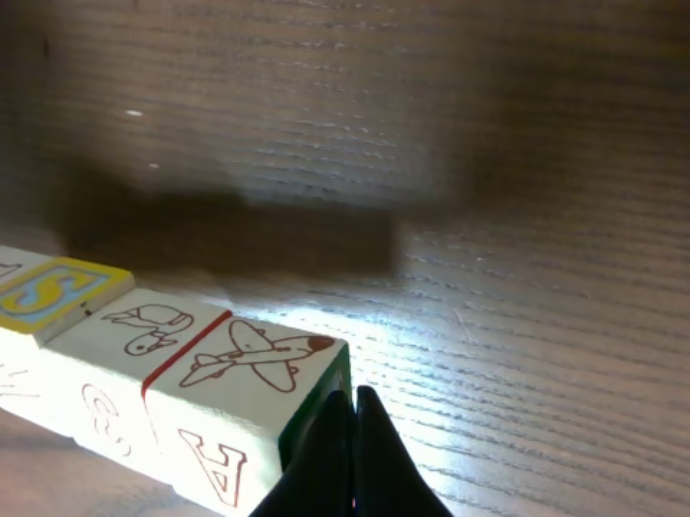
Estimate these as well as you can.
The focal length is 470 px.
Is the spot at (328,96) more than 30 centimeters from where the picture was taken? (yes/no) no
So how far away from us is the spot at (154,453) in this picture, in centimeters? I'd say 9.6 centimeters.
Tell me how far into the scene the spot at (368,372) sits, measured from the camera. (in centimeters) The camera is 15.1 centimeters from the spot at (368,372).
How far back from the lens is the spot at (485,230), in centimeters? About 13.3 centimeters.
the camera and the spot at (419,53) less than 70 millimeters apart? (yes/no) no
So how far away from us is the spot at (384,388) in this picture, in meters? That's 0.151 meters.
